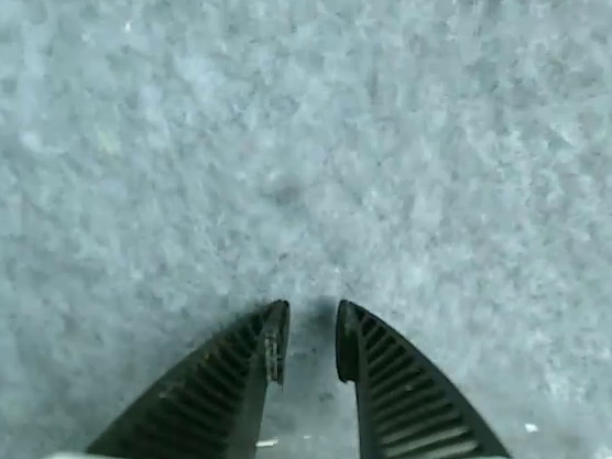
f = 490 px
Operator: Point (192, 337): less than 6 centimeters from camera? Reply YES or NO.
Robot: NO
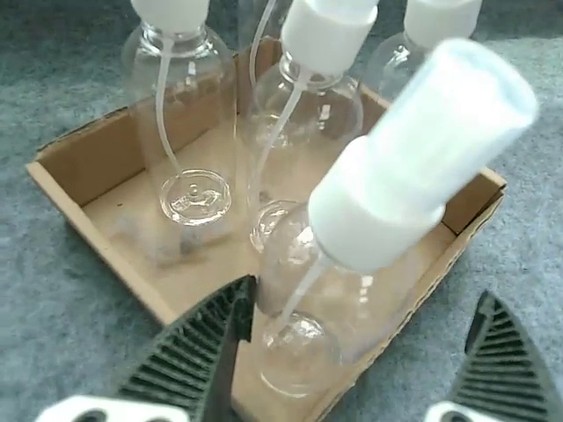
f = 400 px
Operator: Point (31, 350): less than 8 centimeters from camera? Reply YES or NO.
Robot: NO
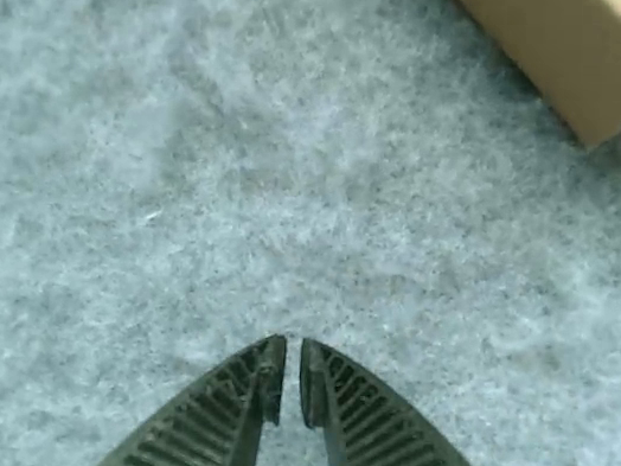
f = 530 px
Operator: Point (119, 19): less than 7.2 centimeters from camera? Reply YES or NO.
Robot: NO
